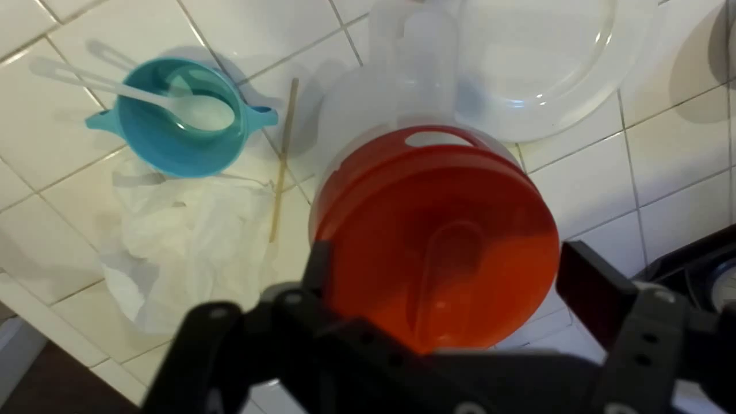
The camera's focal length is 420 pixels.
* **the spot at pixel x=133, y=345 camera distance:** 52 cm
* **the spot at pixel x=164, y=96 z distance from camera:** 34 cm
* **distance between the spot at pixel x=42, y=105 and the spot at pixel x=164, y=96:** 13 cm
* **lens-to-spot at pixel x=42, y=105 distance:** 38 cm
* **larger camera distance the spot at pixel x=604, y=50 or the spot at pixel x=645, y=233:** The spot at pixel x=645, y=233
